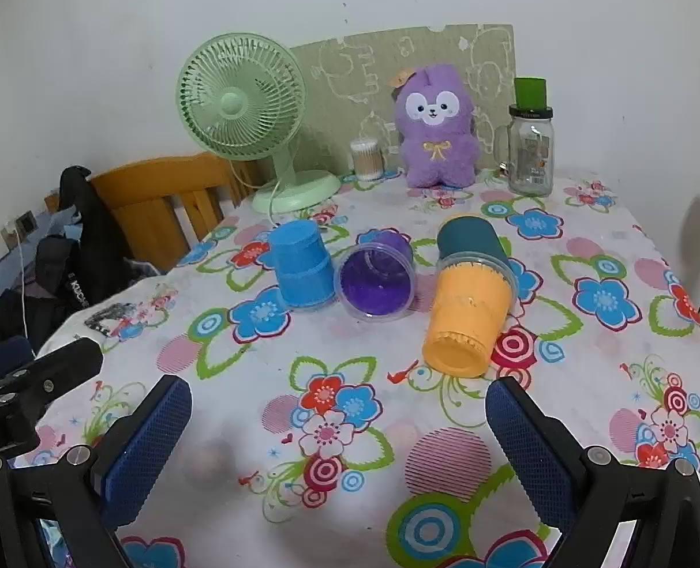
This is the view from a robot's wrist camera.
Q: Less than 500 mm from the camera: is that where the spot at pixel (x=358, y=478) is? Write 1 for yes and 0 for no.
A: 1
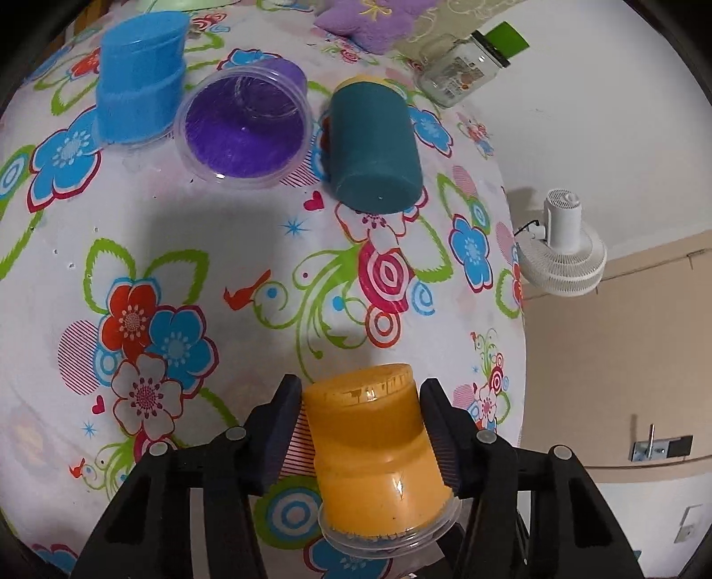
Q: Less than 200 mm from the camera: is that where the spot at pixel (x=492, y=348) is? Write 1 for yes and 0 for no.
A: 0
